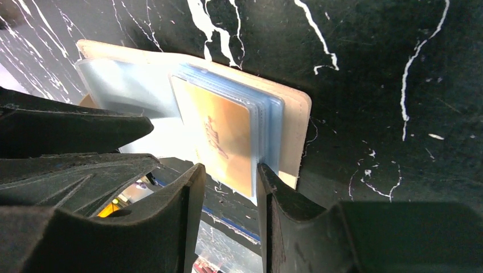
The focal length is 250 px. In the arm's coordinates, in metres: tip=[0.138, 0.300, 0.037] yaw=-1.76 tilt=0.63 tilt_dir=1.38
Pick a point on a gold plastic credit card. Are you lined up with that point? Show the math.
Gold plastic credit card: at (225, 136)
Spot straight below the gripper: (237, 158)
Offset right in the picture ≈ -0.008 m
Offset up in the picture ≈ 0.016 m
Picture right, in the arm's axes = (cos(yaw), sin(yaw)) = (cos(-1.76), sin(-1.76)) = (-0.188, -0.982)
Picture up, in the arm's axes = (-sin(yaw), cos(yaw)) = (0.982, -0.188)
Move = offset right · picture right + offset up · picture up = -0.008 · (-0.188, -0.982) + 0.016 · (0.982, -0.188) = (0.017, 0.005) m
Target = tip + move = (0.138, 0.300) + (0.017, 0.005) = (0.155, 0.305) m
Length of the move = √(0.017² + 0.005²) = 0.018 m
Lined up (within 0.02 m)? 0.018 < 0.02, so yes
